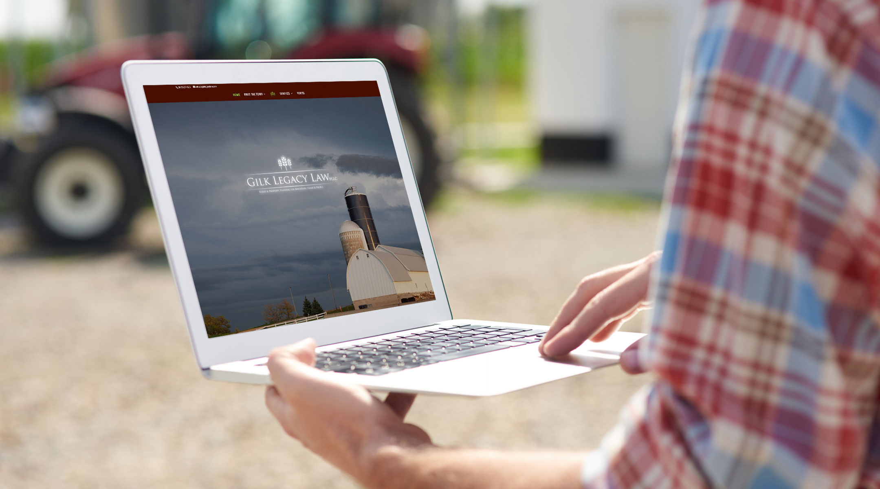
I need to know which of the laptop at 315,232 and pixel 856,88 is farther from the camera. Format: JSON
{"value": "laptop at 315,232"}
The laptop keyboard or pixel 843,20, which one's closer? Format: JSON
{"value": "pixel 843,20"}
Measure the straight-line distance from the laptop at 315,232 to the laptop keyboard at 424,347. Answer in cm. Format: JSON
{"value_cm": 12.0}
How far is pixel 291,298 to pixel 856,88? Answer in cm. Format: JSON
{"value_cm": 44.7}
